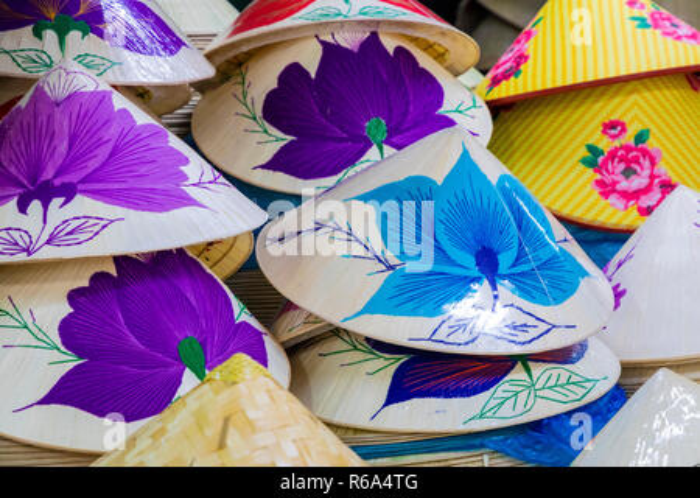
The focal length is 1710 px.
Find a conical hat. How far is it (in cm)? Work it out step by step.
Position in the image: (437, 256)
Edge pixels: (266, 227), (609, 287)
Span in the image = √((609 - 266)² + (287 - 227)²) = 348 px
Actual span ≈ 42.7 cm
Depth = focal length × actual span / span in the image = 1710 × 42.7 / 348 = 209.8 cm
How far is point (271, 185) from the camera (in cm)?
236.8
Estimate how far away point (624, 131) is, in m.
2.627
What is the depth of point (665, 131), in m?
2.636
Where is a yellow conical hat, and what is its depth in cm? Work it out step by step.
Position in the image: (235, 427)
Edge pixels: (95, 464), (325, 427)
Span in the image = √((325 - 95)² + (464 - 427)²) = 233 px
Actual span ≈ 22.5 cm
Depth = focal length × actual span / span in the image = 1710 × 22.5 / 233 = 165.1 cm
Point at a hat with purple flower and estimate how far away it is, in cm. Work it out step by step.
Position in the image: (330, 109)
Edge pixels: (193, 131), (464, 87)
Span in the image = √((464 - 193)² + (131 - 87)²) = 275 px
Actual span ≈ 39.0 cm
Depth = focal length × actual span / span in the image = 1710 × 39.0 / 275 = 242.5 cm
